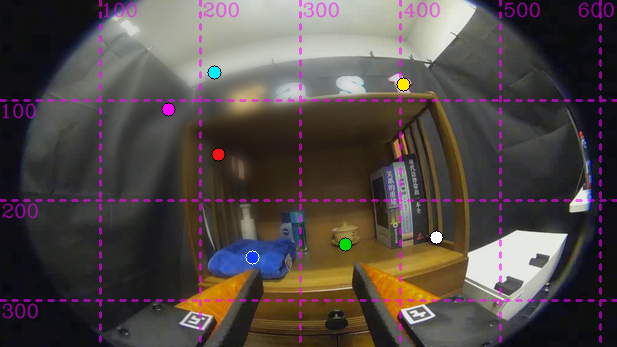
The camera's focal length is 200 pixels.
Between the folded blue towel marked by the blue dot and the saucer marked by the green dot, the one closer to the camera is the folded blue towel.
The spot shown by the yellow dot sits 1.175 m from the camera.
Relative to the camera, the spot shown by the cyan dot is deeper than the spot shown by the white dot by 1.042 m.
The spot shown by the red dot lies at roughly 0.534 m from the camera.
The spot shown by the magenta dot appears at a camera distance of 1.047 m.
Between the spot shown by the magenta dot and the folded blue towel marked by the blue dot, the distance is 1.315 m.
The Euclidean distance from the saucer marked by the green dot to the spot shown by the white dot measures 0.287 m.
